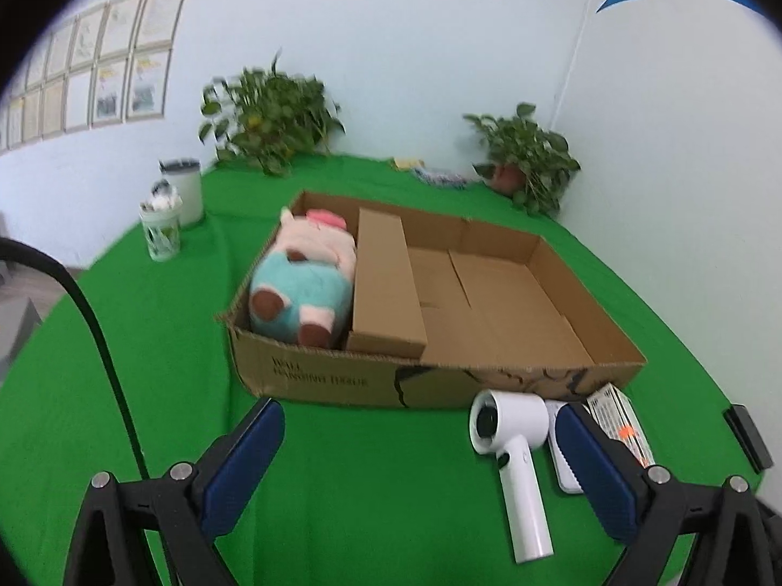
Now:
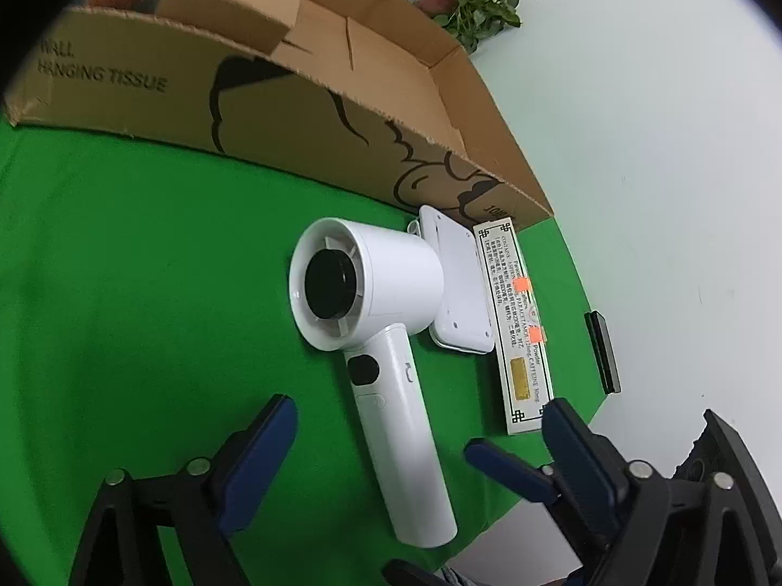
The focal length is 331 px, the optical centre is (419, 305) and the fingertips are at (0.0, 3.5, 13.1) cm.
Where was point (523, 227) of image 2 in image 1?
[628, 382]
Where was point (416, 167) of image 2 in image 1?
[528, 384]
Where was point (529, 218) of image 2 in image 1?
[630, 374]
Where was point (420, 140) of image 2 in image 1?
[523, 372]
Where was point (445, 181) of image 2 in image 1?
[551, 383]
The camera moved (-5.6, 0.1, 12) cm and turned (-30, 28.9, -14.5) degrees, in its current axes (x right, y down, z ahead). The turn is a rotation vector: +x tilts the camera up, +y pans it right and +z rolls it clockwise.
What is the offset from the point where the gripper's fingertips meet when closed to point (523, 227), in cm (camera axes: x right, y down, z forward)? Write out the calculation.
Same point in image 1: (628, 382)
Lens distortion: too large to triangulate
Depth by eye ~ 33.0 cm
Right of the camera ~ 11.0 cm
Down from the camera ~ -8.2 cm
Offset = (right, down, depth) - fingertips = (11.0, -8.2, 33.0) - (0.0, 3.5, 13.1) = (11.0, -11.7, 19.9) cm
Would the fingertips close on that exact spot? no
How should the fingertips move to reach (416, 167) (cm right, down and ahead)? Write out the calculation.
Same point in image 1: (528, 384)
Lens distortion: too large to triangulate
Depth by eye ~ 19.9 cm
Right of the camera ~ -0.2 cm
Down from the camera ~ -8.9 cm
Offset = (right, down, depth) - fingertips = (-0.2, -8.9, 19.9) - (0.0, 3.5, 13.1) = (-0.2, -12.4, 6.8) cm
Would the fingertips close on that exact spot? no
